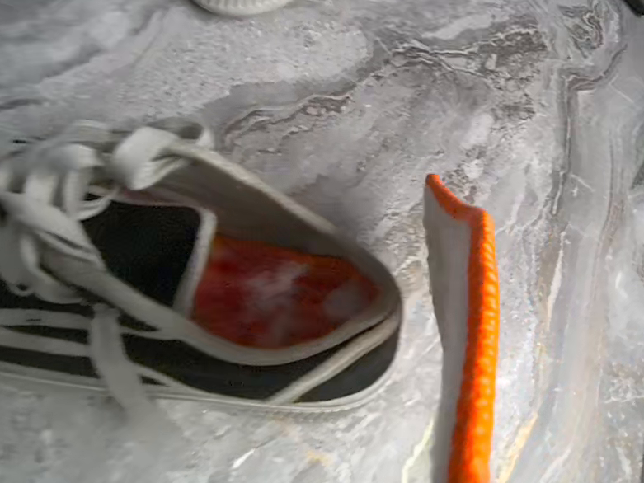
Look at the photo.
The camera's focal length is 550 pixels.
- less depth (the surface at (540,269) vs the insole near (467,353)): the insole near (467,353)
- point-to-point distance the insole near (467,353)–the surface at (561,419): 0.278 metres
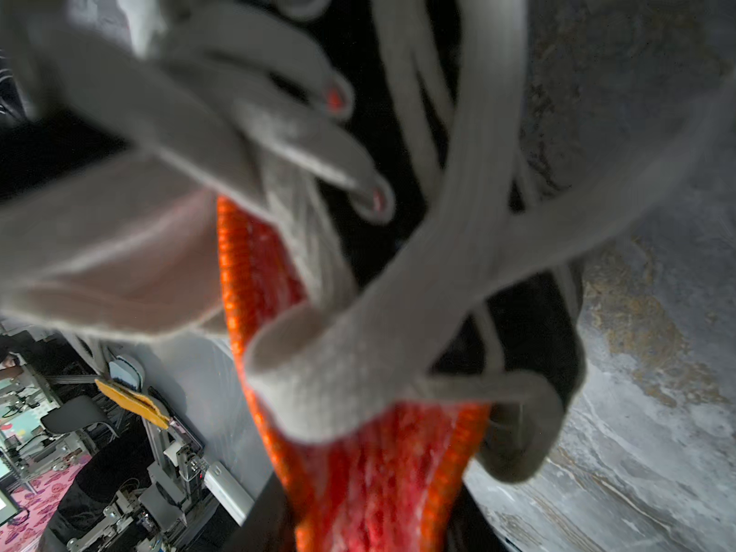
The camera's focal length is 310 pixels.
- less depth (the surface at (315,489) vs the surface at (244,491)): the surface at (315,489)
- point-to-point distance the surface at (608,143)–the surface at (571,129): 0.014 metres
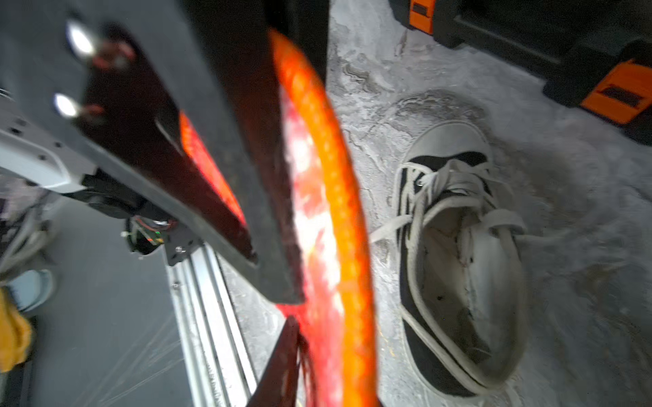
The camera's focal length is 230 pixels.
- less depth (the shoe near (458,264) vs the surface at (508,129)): the shoe near (458,264)
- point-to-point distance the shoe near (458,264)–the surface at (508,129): 0.161 metres
